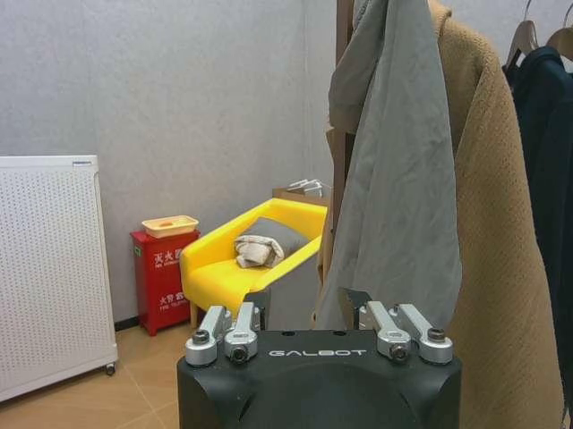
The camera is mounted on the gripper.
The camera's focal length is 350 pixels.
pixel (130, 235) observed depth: 1.97 meters
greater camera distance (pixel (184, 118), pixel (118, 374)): Pixel (184, 118)
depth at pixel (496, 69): 0.35 meters
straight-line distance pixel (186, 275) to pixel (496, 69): 1.79 meters
